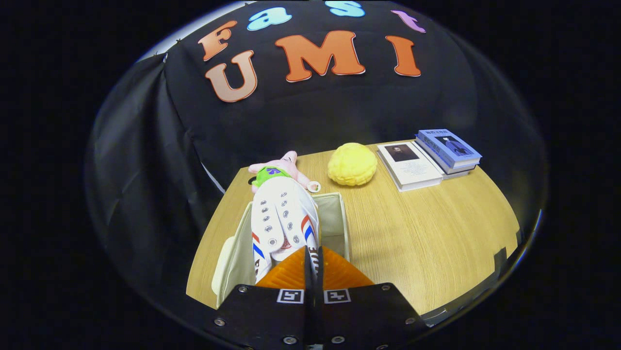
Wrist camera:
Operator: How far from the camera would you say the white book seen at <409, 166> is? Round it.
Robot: 0.49 metres
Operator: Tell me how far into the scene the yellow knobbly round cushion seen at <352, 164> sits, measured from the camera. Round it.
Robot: 0.46 metres
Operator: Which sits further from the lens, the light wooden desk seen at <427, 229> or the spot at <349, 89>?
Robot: The spot at <349, 89>
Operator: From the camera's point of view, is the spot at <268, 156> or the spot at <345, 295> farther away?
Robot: The spot at <268, 156>
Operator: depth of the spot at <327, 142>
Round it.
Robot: 0.83 metres
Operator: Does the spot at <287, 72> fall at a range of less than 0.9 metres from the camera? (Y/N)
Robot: Y
